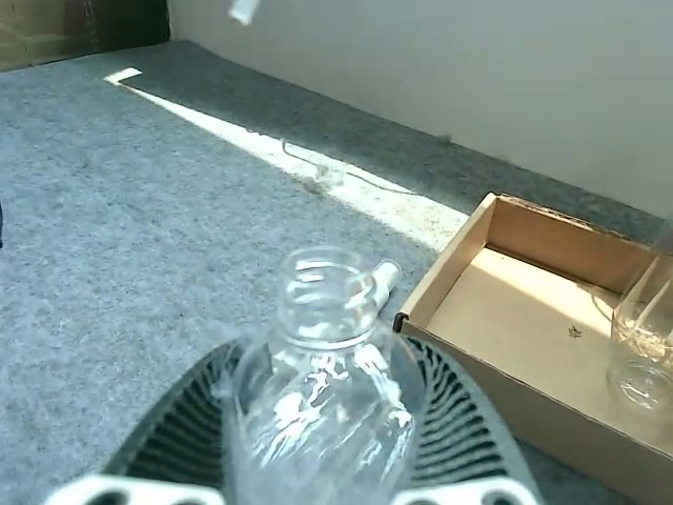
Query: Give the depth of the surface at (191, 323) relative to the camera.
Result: 10.7 inches
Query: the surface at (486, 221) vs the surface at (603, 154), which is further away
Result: the surface at (603, 154)
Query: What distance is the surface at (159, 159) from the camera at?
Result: 16.6 inches
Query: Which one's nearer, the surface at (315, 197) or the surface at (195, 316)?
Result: the surface at (195, 316)
